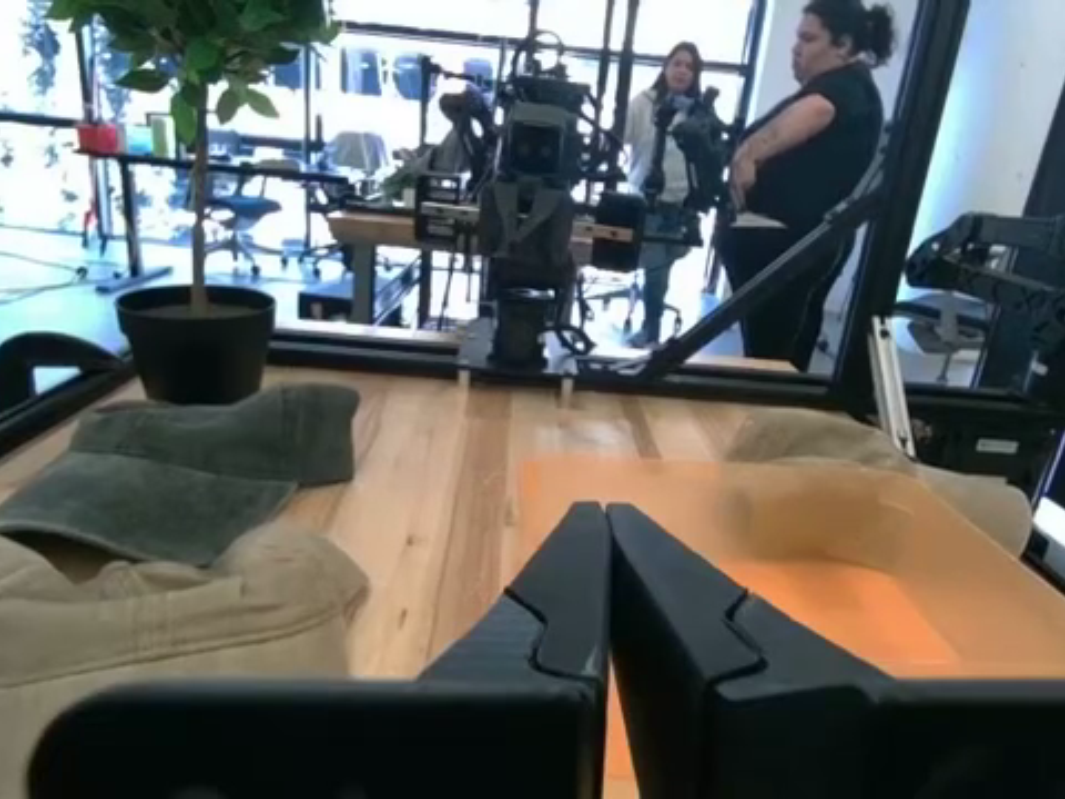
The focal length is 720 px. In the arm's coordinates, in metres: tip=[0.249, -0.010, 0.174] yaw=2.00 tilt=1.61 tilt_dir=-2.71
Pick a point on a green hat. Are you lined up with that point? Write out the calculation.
Green hat: at (189, 453)
Spot straight below the gripper: below the image
Error right in the image ≈ -0.224 m
Error up in the image ≈ 0.317 m
Image right, in the arm's axes = (cos(yaw), sin(yaw)) = (cos(2.00), sin(2.00)) = (-0.416, 0.909)
Image up, in the arm's axes = (-sin(yaw), cos(yaw)) = (-0.909, -0.416)
Move = error right × image right + error up × image up = -0.224 × (-0.416, 0.909) + 0.317 × (-0.909, -0.416) = (-0.195, -0.335) m
New position = tip + move = (0.249, -0.010) + (-0.195, -0.335) = (0.054, -0.345) m
Distance to move = √((-0.195)² + (-0.335)²) = 0.388 m
Lined up (within 0.02 m)? 0.388 ≥ 0.02, so no
